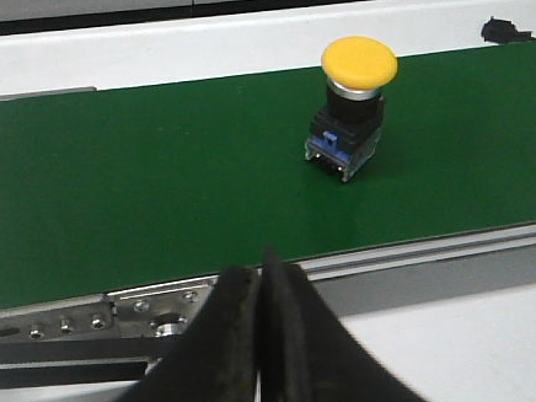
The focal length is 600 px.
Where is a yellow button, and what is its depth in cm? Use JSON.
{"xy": [358, 63], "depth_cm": 29.3}
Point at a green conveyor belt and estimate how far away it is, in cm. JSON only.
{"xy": [123, 187], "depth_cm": 33.8}
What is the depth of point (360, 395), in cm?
7.2
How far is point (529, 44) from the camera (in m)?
0.435
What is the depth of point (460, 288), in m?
0.376
